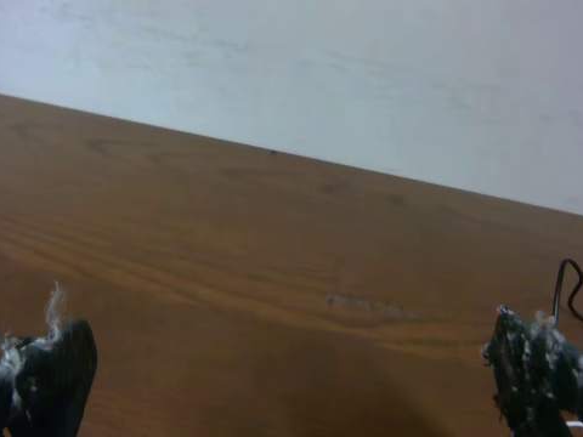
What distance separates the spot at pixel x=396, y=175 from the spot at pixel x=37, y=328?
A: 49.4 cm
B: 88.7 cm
A

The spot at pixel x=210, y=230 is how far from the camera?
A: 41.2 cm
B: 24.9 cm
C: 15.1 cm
A

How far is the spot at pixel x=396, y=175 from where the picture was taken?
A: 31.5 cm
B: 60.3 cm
B

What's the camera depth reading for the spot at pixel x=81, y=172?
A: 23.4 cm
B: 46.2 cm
B

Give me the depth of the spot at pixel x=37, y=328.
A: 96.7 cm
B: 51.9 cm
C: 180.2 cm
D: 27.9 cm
D

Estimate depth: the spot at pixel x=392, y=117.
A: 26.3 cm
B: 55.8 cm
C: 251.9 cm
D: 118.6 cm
B

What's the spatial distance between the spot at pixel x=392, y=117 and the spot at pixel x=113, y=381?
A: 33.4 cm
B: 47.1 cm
B

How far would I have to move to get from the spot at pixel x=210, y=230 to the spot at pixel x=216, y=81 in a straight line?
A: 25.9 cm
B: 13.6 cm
A

